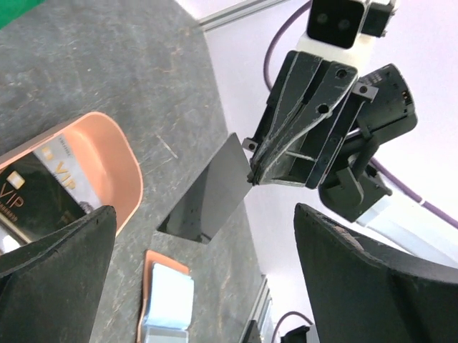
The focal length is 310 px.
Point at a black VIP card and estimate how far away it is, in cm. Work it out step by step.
Position in the image: (22, 194)
Opposite edges: (5, 224), (56, 180)
Span in the image = √((56 − 5)² + (224 − 180)²) = 67 px
True span ≈ 5.3 cm
Depth = focal length × true span / span in the image = 310 × 5.3 / 67 = 24.5 cm
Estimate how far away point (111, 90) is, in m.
0.38
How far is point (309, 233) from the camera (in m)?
0.12
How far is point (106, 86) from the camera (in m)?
0.37
